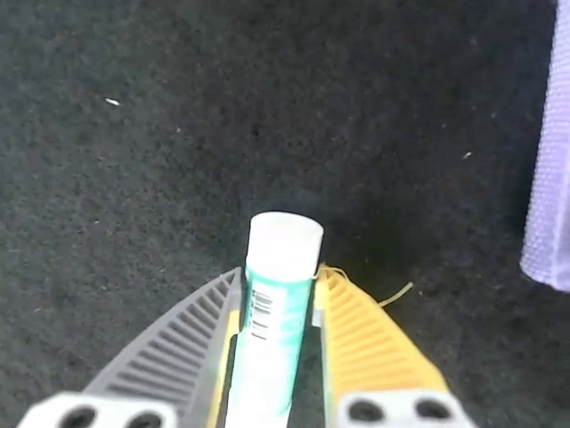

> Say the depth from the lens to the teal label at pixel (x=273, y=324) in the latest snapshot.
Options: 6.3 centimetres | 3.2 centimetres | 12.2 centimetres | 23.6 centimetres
12.2 centimetres
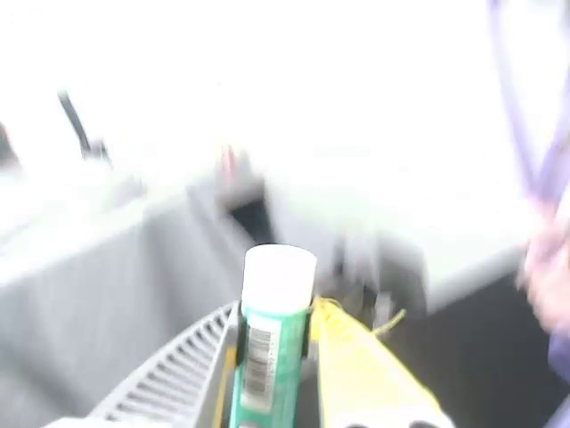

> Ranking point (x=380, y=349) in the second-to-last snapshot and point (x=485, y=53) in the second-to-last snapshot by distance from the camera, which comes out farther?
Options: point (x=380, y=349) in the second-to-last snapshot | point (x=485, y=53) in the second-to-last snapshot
point (x=485, y=53) in the second-to-last snapshot
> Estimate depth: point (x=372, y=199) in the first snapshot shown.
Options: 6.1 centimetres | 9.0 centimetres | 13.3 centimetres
13.3 centimetres
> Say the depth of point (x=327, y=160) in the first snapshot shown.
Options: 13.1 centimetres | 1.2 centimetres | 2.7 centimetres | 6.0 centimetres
13.1 centimetres
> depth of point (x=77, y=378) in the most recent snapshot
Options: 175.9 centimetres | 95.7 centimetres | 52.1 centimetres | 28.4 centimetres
52.1 centimetres
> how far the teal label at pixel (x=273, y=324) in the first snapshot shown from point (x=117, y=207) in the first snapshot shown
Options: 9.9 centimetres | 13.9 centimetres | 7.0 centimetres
7.0 centimetres
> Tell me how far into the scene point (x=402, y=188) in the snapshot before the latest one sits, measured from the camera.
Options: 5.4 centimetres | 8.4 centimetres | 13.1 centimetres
13.1 centimetres
